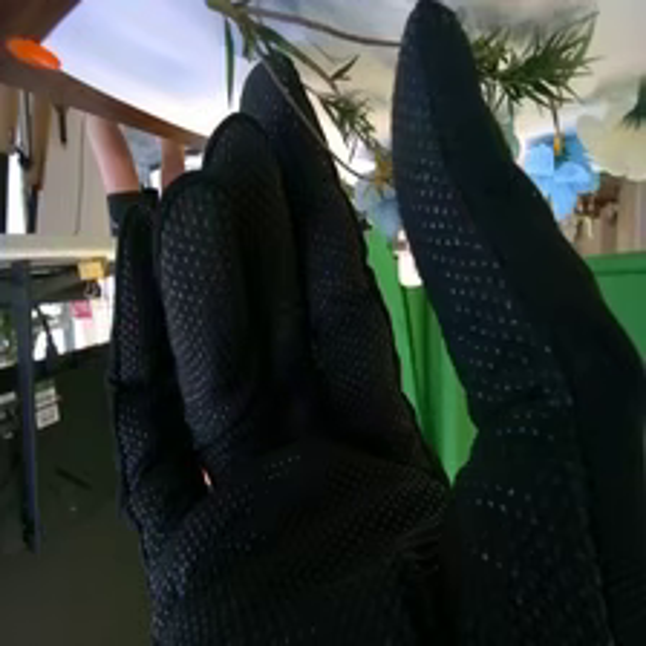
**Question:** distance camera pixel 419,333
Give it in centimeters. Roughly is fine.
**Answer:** 95 centimeters.

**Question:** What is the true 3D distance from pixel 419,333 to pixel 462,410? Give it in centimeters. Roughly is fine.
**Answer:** 17 centimeters.

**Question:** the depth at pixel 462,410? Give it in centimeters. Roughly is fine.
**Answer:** 92 centimeters.

